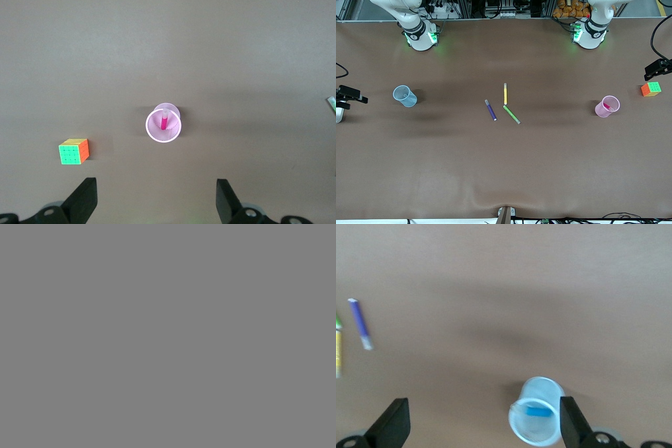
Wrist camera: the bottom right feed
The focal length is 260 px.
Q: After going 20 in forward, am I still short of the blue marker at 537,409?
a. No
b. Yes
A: a. No
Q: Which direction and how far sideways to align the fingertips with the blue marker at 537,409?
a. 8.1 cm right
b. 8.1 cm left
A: a. 8.1 cm right
